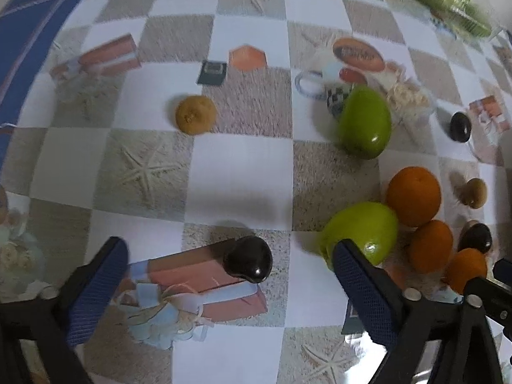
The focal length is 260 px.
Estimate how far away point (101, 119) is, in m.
0.182
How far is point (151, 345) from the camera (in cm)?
12.9
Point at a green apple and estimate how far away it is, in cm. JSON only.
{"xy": [364, 130], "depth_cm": 14.1}
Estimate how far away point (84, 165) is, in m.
0.170
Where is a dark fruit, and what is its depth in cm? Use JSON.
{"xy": [248, 260], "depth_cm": 13.0}
